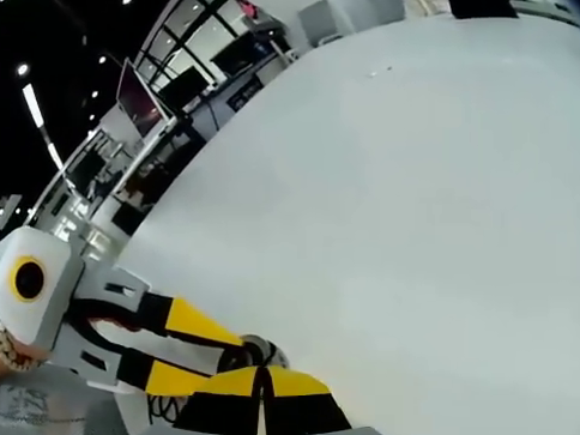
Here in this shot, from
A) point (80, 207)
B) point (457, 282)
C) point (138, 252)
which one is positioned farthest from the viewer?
point (80, 207)

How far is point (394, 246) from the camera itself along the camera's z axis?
0.490ft

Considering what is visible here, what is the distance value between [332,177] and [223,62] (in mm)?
3120

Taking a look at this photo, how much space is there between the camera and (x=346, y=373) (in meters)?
0.11

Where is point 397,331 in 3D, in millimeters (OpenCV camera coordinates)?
(57, 57, 114)

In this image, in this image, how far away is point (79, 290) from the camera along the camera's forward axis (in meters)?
0.12

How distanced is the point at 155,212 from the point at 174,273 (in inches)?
11.21

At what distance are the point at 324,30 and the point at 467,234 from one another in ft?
7.16

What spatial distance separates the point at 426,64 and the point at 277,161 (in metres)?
0.29

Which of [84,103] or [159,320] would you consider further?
[84,103]

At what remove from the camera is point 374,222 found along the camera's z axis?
17.1 centimetres

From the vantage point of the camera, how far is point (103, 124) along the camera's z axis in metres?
3.75

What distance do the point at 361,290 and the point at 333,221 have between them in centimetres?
6.6

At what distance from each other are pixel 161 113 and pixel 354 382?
0.70m

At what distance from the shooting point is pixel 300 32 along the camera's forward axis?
1762 millimetres

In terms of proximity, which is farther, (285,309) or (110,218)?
(110,218)

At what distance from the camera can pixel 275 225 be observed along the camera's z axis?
228 mm

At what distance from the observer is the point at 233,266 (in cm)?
22.1

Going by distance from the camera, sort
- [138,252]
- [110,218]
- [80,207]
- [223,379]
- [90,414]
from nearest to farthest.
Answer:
[223,379] < [90,414] < [138,252] < [110,218] < [80,207]

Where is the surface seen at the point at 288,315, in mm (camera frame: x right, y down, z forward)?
(0, 64, 156)

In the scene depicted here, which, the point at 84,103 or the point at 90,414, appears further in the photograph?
the point at 84,103

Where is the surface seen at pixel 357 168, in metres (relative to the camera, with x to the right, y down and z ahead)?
(0.061, -0.045, 0.220)

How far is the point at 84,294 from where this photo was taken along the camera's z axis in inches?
4.85
